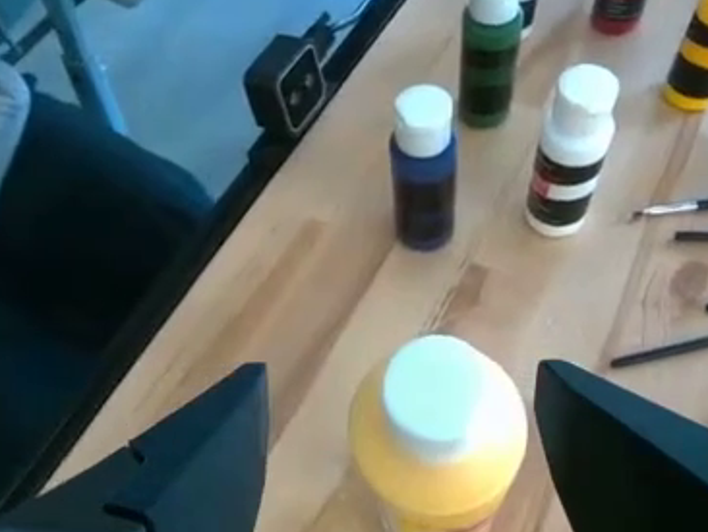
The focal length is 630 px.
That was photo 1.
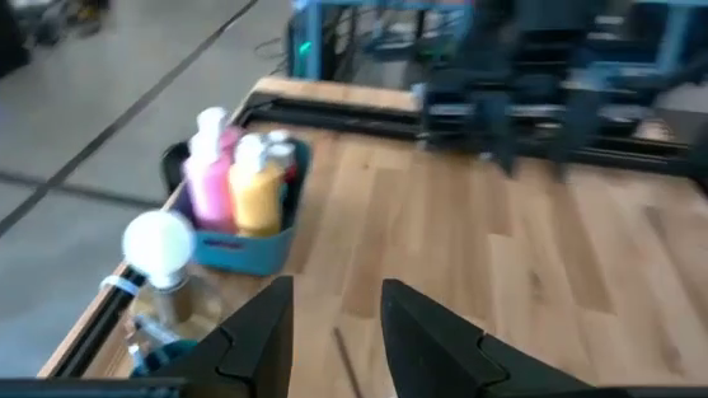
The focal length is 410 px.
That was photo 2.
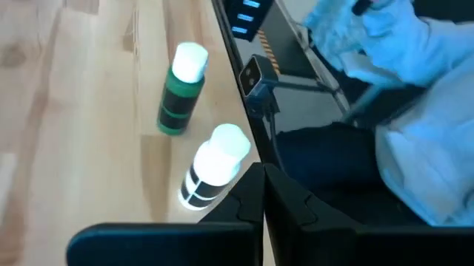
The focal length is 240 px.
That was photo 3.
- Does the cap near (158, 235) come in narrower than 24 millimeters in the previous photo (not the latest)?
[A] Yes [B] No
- [B] No
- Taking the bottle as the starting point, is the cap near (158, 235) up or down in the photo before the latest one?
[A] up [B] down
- [B] down
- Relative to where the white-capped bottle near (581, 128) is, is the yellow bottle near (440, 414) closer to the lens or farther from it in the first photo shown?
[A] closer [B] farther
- [A] closer
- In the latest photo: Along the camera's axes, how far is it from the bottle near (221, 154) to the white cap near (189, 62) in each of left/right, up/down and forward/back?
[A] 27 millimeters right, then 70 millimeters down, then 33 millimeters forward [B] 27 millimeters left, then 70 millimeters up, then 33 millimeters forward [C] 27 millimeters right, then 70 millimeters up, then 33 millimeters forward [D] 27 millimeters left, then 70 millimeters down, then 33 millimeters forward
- [B] 27 millimeters left, then 70 millimeters up, then 33 millimeters forward
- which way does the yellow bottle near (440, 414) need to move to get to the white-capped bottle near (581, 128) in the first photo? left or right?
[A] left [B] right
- [B] right
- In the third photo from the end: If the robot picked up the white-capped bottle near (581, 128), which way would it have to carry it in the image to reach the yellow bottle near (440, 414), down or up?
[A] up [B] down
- [B] down
